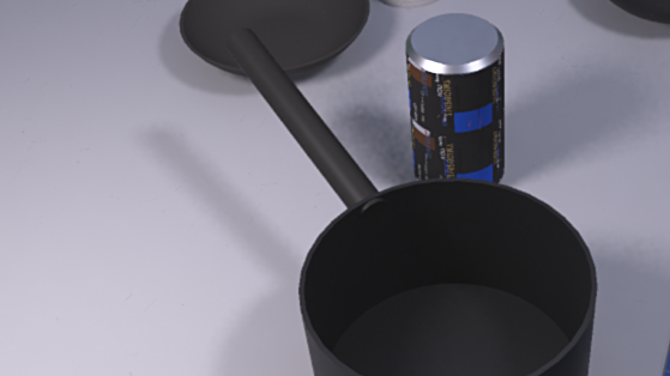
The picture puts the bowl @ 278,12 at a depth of 108.8 cm.
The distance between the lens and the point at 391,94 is 100.1 cm.
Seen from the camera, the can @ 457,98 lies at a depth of 83.8 cm.
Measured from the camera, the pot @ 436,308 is 83.0 cm away.
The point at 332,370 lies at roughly 69.8 cm from the camera.
